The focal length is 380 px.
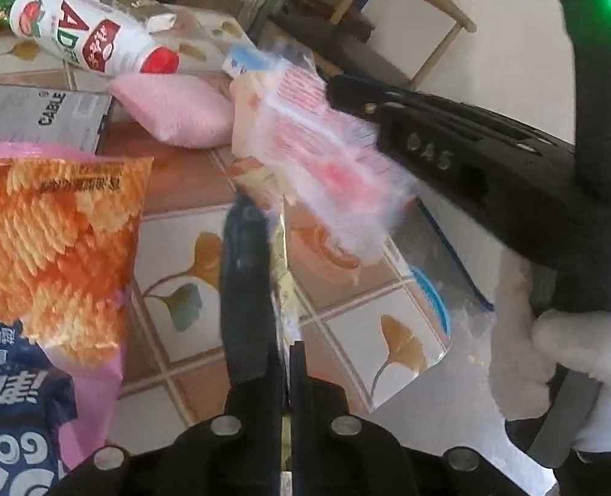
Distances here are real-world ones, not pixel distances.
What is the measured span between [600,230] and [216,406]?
0.561 ft

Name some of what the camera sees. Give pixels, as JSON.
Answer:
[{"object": "thin yellowish wrapper", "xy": [282, 246]}]

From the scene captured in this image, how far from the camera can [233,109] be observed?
0.923ft

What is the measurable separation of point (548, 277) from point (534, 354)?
0.035m

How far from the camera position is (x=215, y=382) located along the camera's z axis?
174 mm

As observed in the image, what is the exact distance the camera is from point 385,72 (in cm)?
98.2

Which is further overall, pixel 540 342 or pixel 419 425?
pixel 419 425

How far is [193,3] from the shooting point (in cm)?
120.0

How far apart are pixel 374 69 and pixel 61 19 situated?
2.822 ft

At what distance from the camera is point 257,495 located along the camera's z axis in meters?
0.064

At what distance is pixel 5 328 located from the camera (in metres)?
0.117

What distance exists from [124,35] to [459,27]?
1.022 meters

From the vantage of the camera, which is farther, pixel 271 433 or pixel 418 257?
pixel 418 257

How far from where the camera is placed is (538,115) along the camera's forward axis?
3.459 feet

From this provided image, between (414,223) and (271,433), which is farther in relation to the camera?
(414,223)

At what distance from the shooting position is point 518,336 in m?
0.130

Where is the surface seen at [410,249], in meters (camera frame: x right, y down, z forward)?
(0.356, 0.002, 1.240)

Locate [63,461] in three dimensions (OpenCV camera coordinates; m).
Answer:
(-0.080, 0.071, 0.090)
